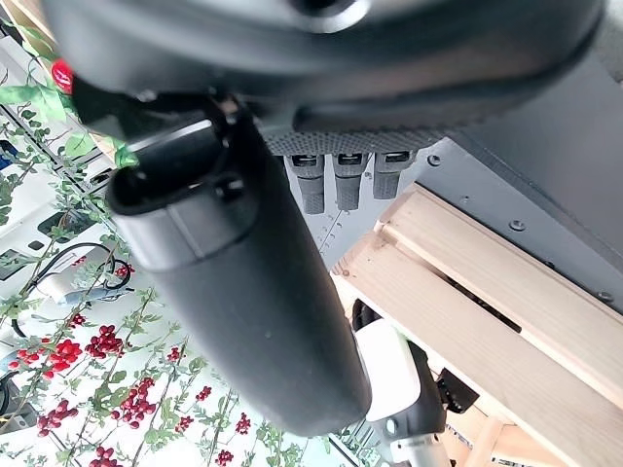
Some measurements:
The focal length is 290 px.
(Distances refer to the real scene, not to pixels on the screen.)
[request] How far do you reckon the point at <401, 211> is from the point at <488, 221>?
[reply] 8.4 centimetres
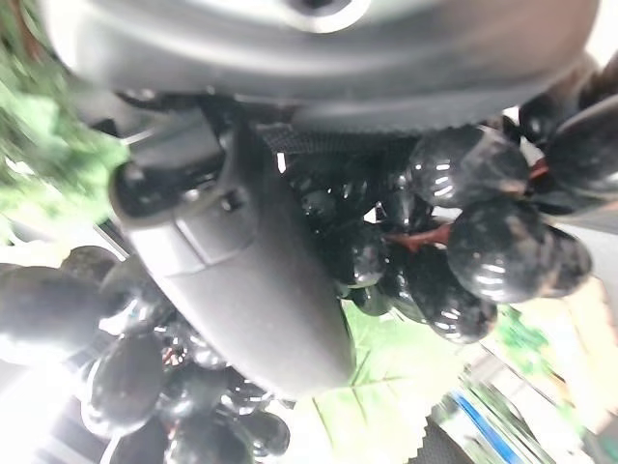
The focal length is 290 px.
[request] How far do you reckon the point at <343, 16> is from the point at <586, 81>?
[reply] 6.4 centimetres
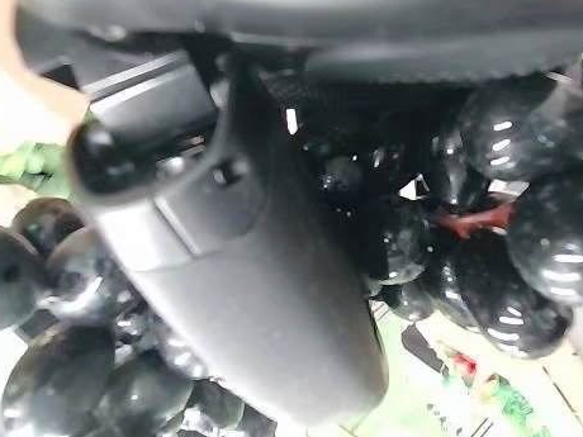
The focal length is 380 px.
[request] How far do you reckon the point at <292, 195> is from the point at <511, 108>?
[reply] 4.4 centimetres
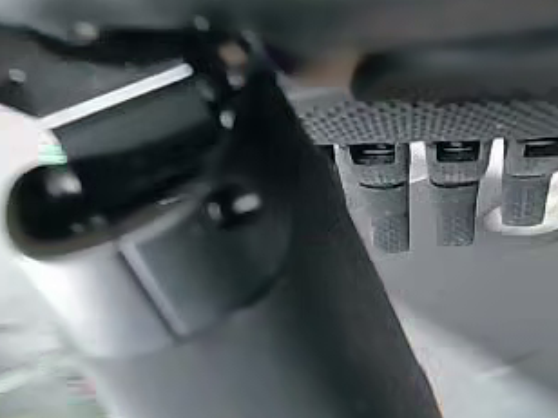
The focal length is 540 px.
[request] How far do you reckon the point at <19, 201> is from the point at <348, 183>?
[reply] 9.5 centimetres
